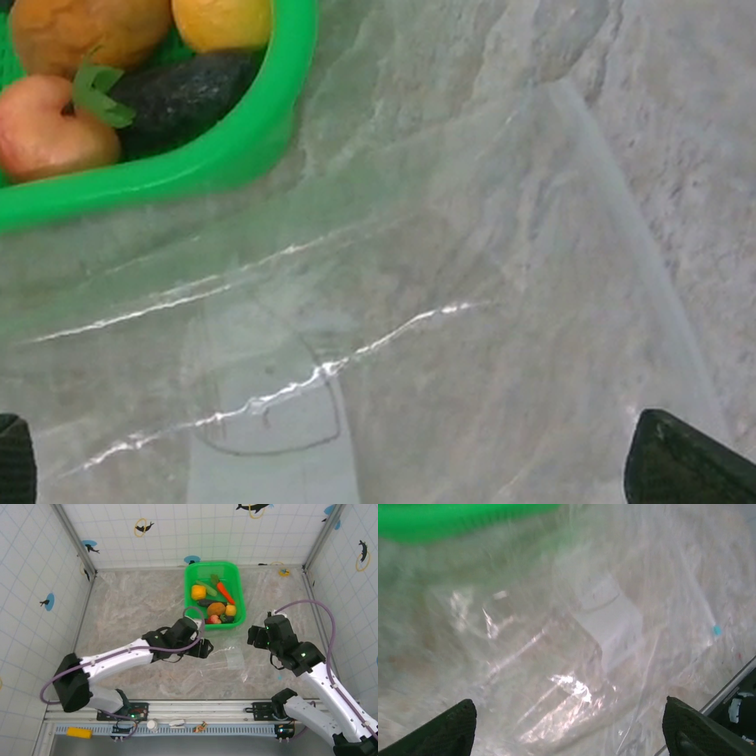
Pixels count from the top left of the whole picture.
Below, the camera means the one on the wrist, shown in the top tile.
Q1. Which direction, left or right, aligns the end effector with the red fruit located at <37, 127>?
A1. left

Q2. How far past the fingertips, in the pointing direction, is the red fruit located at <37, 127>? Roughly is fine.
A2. 20 centimetres

